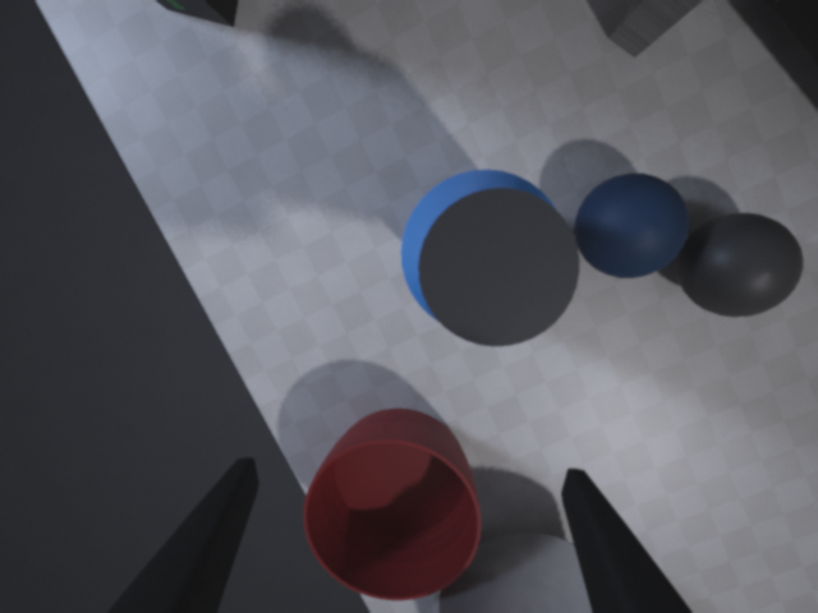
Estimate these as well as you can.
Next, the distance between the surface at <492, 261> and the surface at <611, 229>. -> 10 cm
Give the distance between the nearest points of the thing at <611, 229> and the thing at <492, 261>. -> 2 cm
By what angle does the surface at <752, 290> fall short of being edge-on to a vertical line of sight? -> 66 deg
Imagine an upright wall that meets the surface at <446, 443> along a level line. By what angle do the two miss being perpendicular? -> 85 deg
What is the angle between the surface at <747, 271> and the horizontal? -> 22 deg
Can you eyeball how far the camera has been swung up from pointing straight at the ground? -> 11 deg
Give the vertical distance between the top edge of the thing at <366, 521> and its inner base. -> 4 cm
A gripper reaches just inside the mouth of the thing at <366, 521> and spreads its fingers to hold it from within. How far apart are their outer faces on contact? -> 7 cm
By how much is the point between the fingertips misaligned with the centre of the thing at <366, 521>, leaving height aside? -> 6 cm
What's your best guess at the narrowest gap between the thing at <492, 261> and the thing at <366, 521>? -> 6 cm
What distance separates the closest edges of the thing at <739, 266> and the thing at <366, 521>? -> 11 cm
